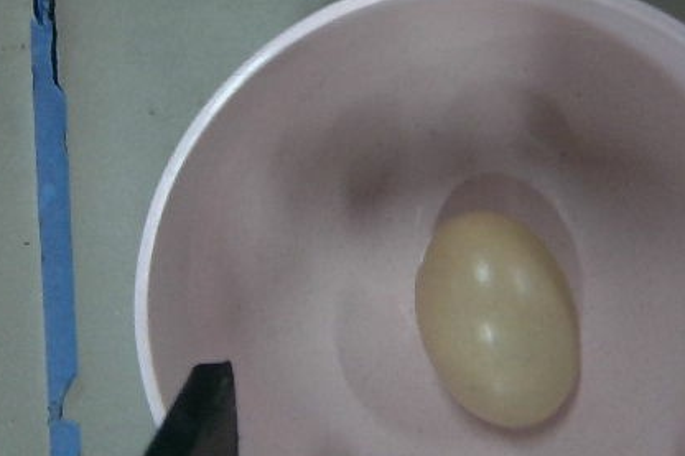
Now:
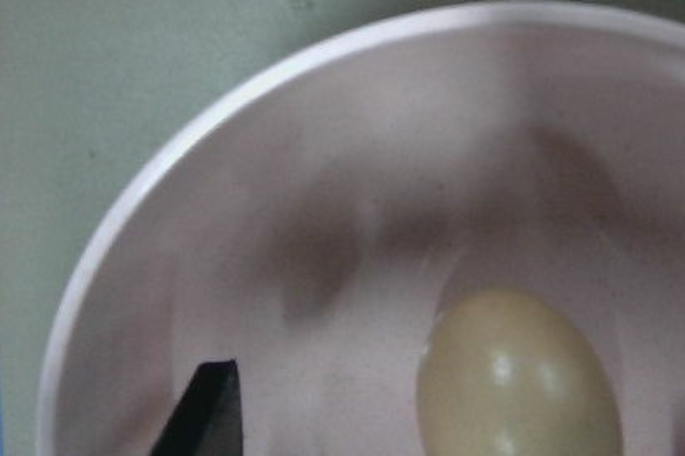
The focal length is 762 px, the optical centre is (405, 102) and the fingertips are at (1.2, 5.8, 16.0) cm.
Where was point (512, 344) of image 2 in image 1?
[491, 253]
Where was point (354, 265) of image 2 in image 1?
[365, 197]
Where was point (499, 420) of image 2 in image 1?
[480, 308]
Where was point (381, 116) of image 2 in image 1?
[384, 71]
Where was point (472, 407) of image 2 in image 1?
[459, 299]
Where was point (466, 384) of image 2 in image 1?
[455, 283]
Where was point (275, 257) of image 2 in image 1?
[302, 192]
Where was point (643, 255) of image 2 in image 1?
[596, 185]
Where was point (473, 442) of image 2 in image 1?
[460, 326]
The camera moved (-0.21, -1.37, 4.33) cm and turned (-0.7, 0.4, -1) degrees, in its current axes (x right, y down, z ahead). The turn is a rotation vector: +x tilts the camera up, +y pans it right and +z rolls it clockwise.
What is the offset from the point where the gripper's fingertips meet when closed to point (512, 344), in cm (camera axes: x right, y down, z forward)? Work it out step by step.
Match in image 1: (491, 253)
Lens distortion: small
Corrected for the turn = (491, 253) rotated by (0.7, -0.4, 1) degrees = (483, 245)
Shift in y = 245 - 344 = -99 px
Pixels from centre = 245 - 102 = 143 px
Depth = (focal length · move down - pixels from centre · move ahead) / shift = (762 · (-1.37) - 143 · 4.33) / (-99) = (-1043.94 - 619.19) / (-99) = -1663.13 / (-99) = 16.8 cm
Right of the camera = (x - centre x) · depth / focal length = (512 - 405) · 16.8 / 762 = 2.4 cm
Down from the camera = (y - centre y) · depth / focal length = (344 - 102) · 16.8 / 762 = 5.3 cm
From the fingertips = (right, down, depth) - fingertips = (2.4, 5.3, 16.8) - (1.2, 5.8, 16.0) = (1.2, -0.5, 0.8) cm
Between the fingers? maybe
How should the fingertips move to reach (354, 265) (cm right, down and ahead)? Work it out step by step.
Match in image 1: (365, 197)
Lens distortion: small
Corrected for the turn = (365, 197) rotated by (0.7, -0.4, 1) degrees = (358, 187)
Shift in y = 187 - 265 = -78 px
Pixels from centre = 187 - 102 = 85 px
Depth = (focal length · move down - pixels from centre · move ahead) / shift = (762 · (-1.37) - 85 · 4.33) / (-78) = (-1043.94 - 368.05) / (-78) = -1411.99 / (-78) = 18.1 cm
Right of the camera = (x - centre x) · depth / focal length = (354 - 405) · 18.1 / 762 = -1.2 cm
Down from the camera = (y - centre y) · depth / focal length = (265 - 102) · 18.1 / 762 = 3.9 cm
From the fingertips = (right, down, depth) - fingertips = (-1.2, 3.9, 18.1) - (1.2, 5.8, 16.0) = (-2.4, -1.9, 2.1) cm
Between the fingers? no
